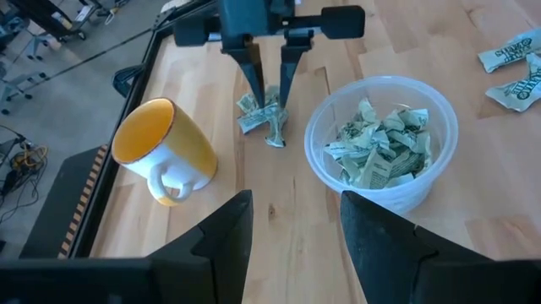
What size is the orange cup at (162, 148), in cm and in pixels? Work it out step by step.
Real size ~ 12.0 cm
Endpoints: (128, 115), (202, 187)
Apparent size = sqrt((202 - 128)**2 + (187 - 115)**2) = 103 px
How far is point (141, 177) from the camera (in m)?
0.414
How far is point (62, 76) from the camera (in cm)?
326.1
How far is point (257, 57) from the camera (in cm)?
30.5
